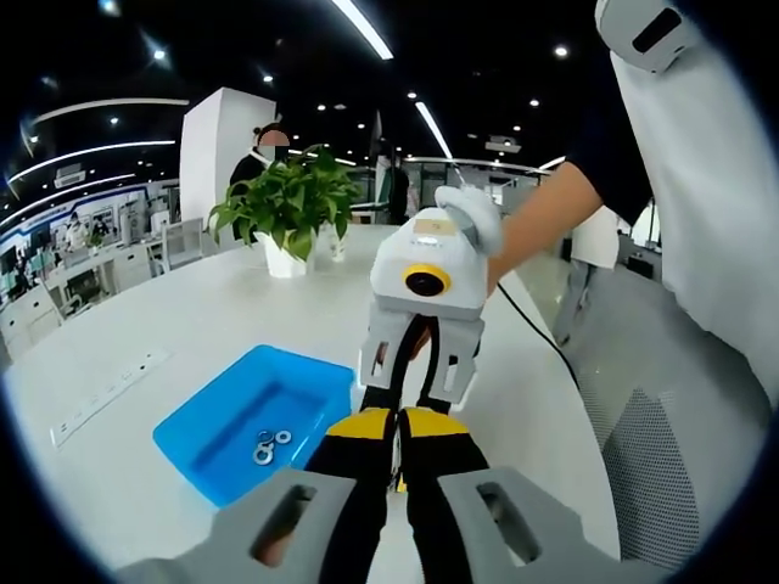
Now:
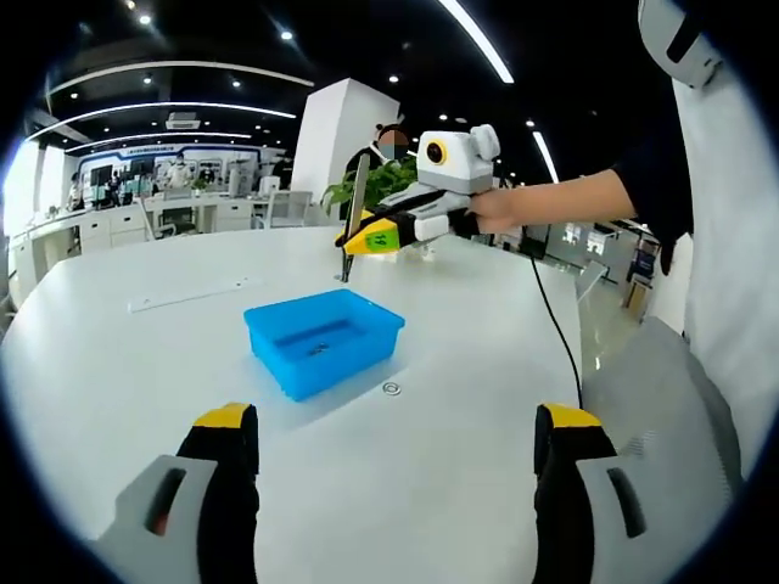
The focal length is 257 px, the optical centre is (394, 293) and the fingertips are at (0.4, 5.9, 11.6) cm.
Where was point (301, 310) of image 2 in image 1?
[217, 397]
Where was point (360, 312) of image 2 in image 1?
[291, 370]
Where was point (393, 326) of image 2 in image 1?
[343, 384]
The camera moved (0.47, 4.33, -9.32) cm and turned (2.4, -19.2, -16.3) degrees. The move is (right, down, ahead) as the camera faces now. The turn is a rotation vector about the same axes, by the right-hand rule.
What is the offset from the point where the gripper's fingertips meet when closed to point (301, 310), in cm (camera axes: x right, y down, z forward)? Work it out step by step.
Same point in image 1: (217, 397)
Lens distortion: too large to triangulate
Estimated depth ≈ 32.9 cm
Right of the camera ≈ -12.5 cm
Down from the camera ≈ 2.4 cm
Offset = (right, down, depth) − fingertips = (-12.5, 2.4, 32.9) − (0.4, 5.9, 11.6) = (-12.9, -3.5, 21.3) cm
Between the fingers? no
